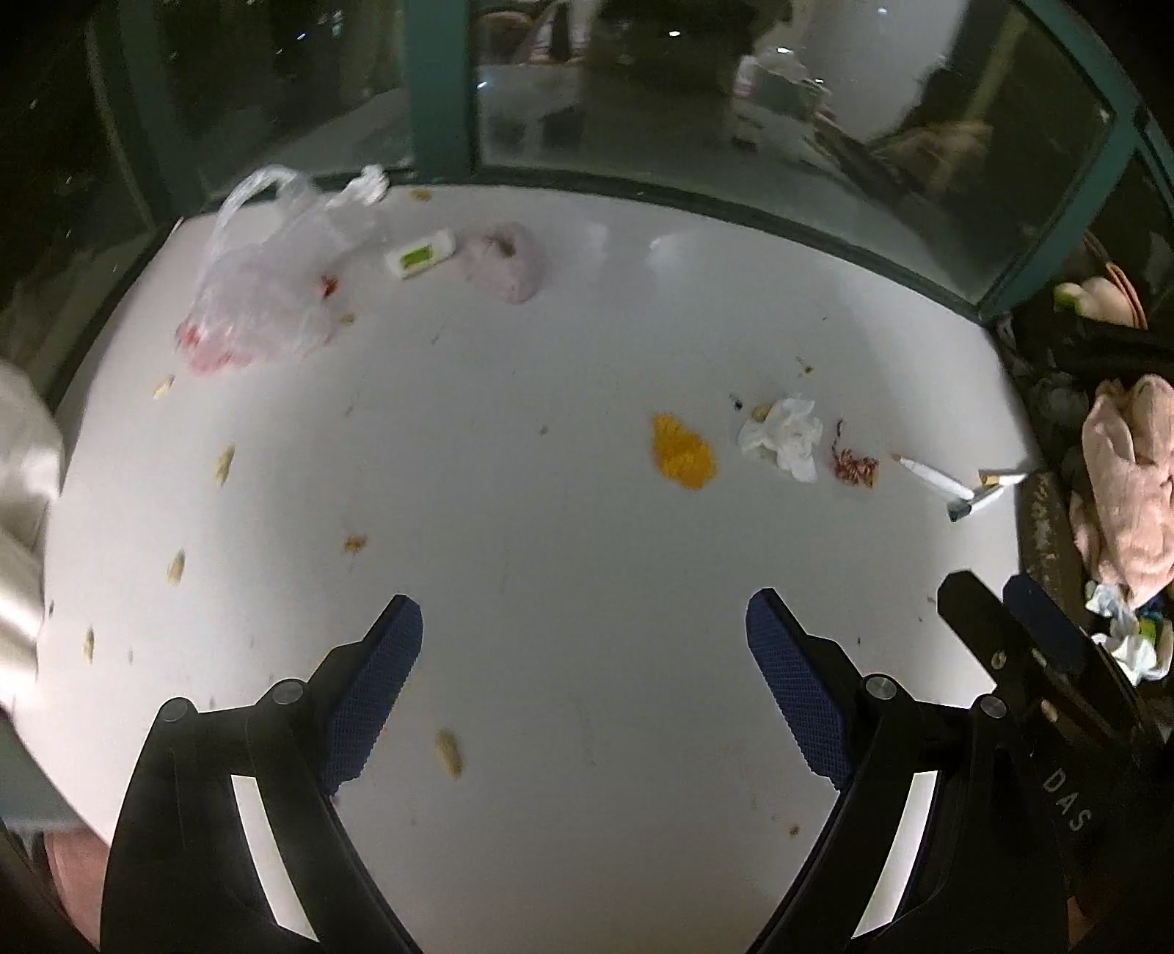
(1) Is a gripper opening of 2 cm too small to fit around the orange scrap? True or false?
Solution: true
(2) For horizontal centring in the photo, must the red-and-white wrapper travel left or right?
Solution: left
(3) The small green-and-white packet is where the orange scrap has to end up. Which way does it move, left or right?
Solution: left
